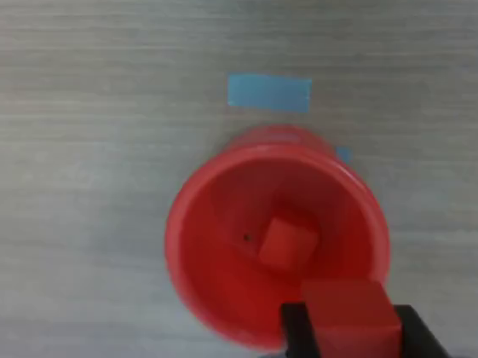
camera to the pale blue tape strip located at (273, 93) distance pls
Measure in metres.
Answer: 0.277m.
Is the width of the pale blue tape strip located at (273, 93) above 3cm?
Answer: No.
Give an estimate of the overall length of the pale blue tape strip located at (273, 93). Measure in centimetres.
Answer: 4.4cm.
